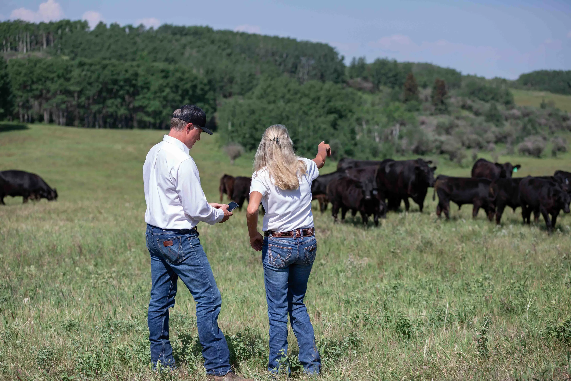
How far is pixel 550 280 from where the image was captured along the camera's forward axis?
7.38 m

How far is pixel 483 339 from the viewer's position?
15.0 ft

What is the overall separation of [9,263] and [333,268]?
583 cm

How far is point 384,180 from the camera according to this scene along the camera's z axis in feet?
62.0

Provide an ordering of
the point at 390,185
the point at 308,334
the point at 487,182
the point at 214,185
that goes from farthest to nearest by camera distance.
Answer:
the point at 214,185 > the point at 390,185 > the point at 487,182 > the point at 308,334

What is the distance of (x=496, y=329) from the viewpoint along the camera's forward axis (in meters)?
5.24

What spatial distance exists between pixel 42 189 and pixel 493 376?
957 inches

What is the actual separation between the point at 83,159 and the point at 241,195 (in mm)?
39697

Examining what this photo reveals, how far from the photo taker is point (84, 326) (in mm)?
5754

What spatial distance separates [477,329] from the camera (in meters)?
4.79

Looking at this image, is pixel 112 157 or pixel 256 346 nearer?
pixel 256 346

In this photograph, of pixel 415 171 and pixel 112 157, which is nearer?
pixel 415 171

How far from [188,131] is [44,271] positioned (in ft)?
18.1

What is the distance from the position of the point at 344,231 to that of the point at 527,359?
8.50m

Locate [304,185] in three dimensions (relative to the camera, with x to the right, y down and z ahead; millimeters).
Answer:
(168, -43, 4395)

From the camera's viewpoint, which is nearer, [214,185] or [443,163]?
[214,185]

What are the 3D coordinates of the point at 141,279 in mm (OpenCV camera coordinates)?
(-2345, 1451, 8031)

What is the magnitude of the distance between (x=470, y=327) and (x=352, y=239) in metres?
5.73

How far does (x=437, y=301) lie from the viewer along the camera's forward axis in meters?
6.53

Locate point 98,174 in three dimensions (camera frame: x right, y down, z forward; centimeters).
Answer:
(-1748, -147, 4616)

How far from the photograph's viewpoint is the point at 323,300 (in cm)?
671

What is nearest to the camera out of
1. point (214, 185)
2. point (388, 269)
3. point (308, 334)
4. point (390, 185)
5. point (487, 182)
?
point (308, 334)

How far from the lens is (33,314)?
607 centimetres
